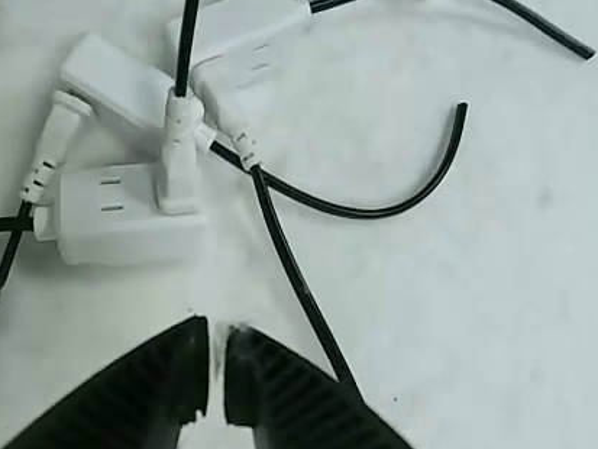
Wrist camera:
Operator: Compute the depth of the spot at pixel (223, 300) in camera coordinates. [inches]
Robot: 8.9
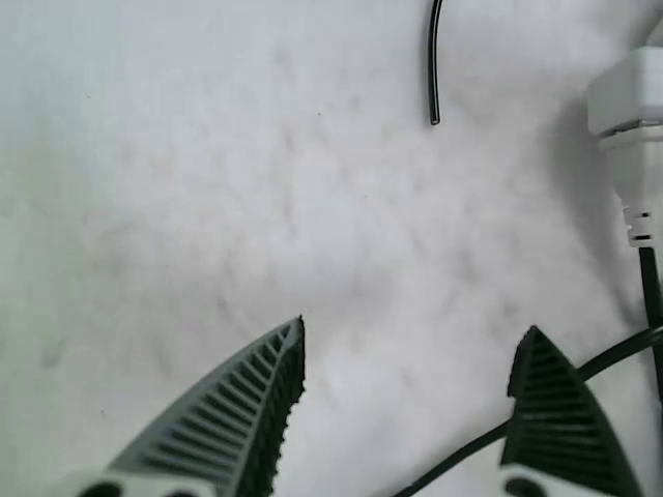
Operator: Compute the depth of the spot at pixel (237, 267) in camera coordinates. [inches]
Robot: 6.9
